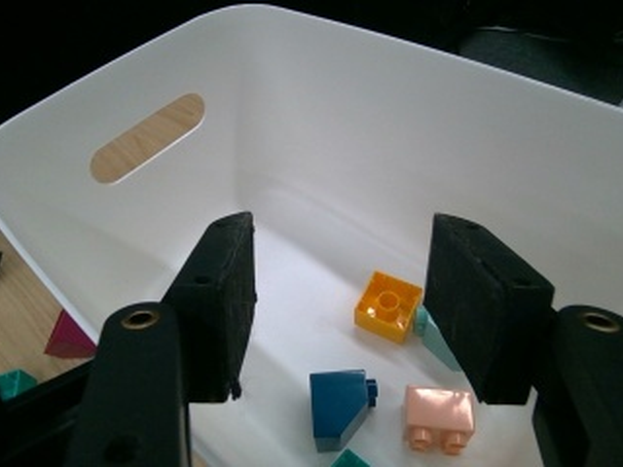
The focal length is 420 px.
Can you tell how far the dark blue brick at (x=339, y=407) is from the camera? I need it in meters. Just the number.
0.207

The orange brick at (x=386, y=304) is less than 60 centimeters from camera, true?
Yes

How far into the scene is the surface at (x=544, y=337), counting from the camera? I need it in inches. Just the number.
2.9

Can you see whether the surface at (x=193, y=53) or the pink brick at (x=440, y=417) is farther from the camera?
surface at (x=193, y=53)

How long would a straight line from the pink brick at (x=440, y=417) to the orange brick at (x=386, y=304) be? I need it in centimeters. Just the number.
7.6

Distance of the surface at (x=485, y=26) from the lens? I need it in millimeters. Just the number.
1760

